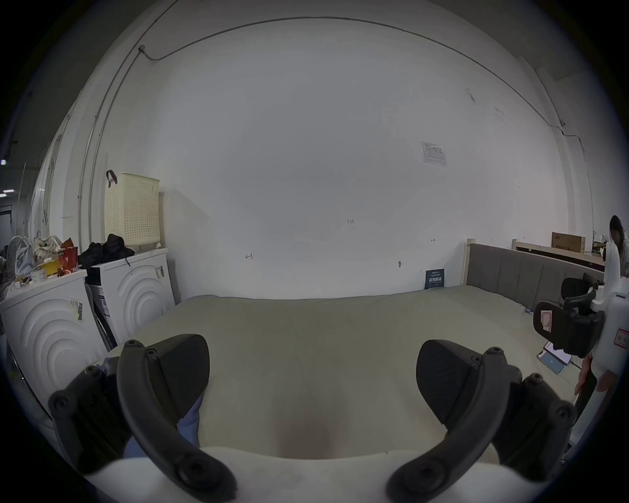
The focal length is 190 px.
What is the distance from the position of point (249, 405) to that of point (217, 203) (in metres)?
1.117

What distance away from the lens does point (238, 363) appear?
515 mm

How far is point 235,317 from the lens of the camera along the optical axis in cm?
84.6

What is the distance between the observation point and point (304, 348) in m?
0.616

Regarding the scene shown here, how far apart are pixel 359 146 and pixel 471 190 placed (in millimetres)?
977

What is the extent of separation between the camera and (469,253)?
1.064 m

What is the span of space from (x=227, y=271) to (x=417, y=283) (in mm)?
1303

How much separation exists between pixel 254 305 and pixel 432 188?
4.583 feet

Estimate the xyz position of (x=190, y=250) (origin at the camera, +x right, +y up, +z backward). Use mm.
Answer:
(-874, 12, -1114)

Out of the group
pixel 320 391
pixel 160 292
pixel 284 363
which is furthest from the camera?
pixel 160 292

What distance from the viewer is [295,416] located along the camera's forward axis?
327 millimetres

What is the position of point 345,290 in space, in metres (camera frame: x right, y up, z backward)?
(0.196, -0.246, -1.158)

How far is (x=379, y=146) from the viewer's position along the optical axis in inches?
40.83

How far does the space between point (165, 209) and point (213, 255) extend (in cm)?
55.6

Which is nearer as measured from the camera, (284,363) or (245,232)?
(284,363)

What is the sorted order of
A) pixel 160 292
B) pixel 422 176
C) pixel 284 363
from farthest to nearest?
pixel 422 176
pixel 160 292
pixel 284 363

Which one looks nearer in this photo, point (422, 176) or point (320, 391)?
point (320, 391)

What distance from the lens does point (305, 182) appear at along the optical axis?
41.92 inches

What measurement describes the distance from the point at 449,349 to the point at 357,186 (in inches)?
44.37

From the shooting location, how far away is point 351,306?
0.979 meters

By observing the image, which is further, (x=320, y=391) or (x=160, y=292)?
(x=160, y=292)

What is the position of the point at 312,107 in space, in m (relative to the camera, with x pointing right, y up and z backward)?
(-0.020, 0.959, -0.984)

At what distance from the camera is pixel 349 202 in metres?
1.088
